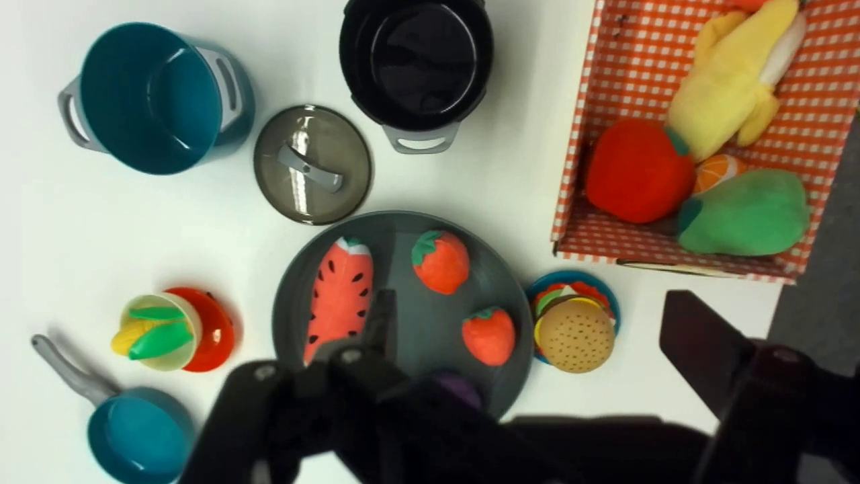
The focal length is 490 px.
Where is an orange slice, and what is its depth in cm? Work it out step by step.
Position in the image: (717, 171)
Endpoints: (696, 180), (737, 159)
Apparent span = sqrt((737 - 696)^2 + (180 - 159)^2) = 46 px
Actual span: about 3.4 cm
Distance = focal length * actual span / apparent span = 490 * 3.4 / 46 = 36.2 cm
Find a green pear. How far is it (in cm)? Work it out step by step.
Position in the image: (750, 212)
Endpoints: (743, 173), (743, 256)
Apparent span = 256 - 173 = 83 px
Actual span: about 5.8 cm
Distance = focal length * actual span / apparent span = 490 * 5.8 / 83 = 34.2 cm
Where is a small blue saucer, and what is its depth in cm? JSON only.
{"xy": [572, 275], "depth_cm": 46.0}
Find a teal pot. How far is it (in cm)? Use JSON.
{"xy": [158, 101], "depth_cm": 45.5}
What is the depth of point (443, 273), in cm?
42.3
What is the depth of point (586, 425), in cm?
9.5
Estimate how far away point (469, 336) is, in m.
0.44
